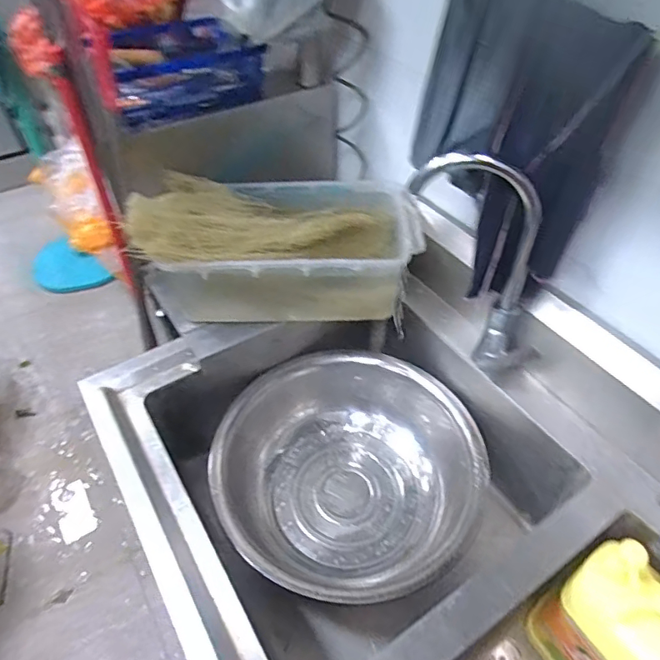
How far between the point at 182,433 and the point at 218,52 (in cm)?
72.5

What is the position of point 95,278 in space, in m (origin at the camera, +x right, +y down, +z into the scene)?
(-0.991, -0.216, 2.133)

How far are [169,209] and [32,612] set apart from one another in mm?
1206

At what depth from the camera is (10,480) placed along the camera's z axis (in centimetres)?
158.3

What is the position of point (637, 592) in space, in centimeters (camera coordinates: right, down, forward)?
(37.0, 31.7, 60.9)

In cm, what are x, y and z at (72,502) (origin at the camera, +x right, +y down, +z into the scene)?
(-80.9, 54.3, 158.4)

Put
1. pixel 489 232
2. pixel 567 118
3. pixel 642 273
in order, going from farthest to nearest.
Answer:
pixel 489 232, pixel 642 273, pixel 567 118

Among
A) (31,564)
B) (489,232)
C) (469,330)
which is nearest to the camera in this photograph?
(489,232)

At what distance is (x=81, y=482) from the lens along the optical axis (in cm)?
161.0

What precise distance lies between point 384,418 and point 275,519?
11.48 inches

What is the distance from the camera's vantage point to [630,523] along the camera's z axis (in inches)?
27.84

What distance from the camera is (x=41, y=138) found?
207.0cm

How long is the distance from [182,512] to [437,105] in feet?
2.244

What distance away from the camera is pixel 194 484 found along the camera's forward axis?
94.0cm

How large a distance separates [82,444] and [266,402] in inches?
40.76

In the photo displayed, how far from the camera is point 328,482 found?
1028 millimetres

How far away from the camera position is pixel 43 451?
1655mm

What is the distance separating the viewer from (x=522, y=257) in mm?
738

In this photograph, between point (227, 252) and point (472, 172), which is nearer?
point (472, 172)

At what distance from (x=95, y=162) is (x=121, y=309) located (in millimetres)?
1357

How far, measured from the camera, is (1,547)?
1460mm

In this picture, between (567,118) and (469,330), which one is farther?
(469,330)

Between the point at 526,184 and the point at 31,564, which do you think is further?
the point at 31,564
